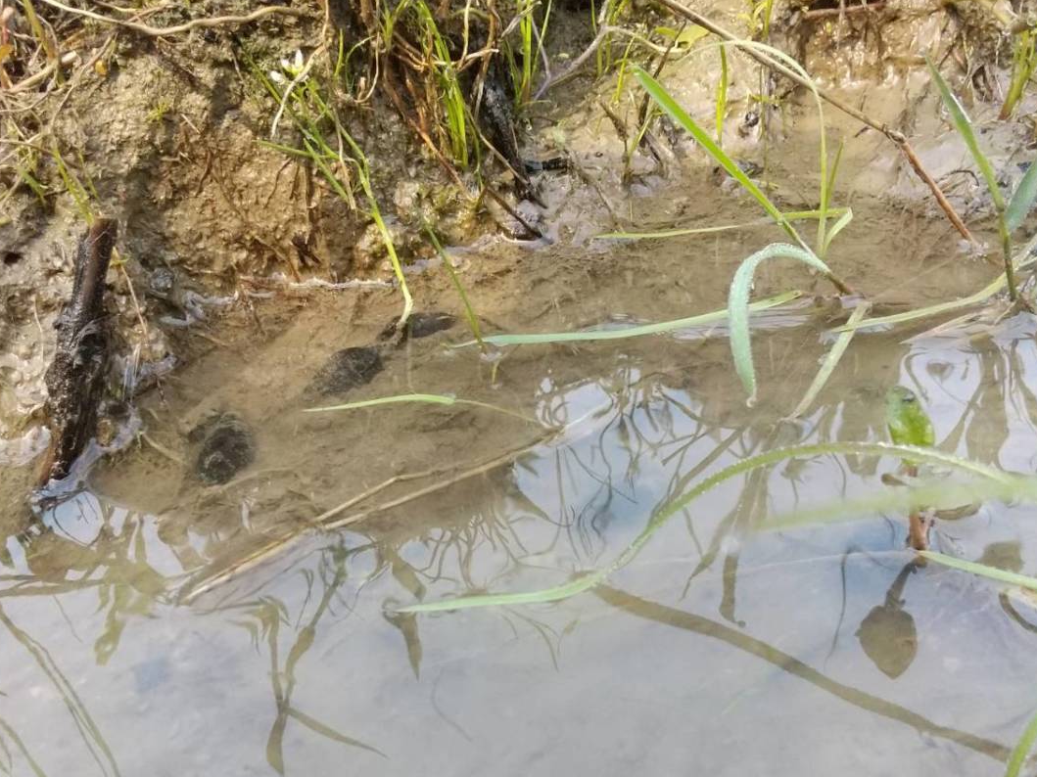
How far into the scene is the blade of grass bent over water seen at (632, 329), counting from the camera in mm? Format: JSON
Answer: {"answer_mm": 495}
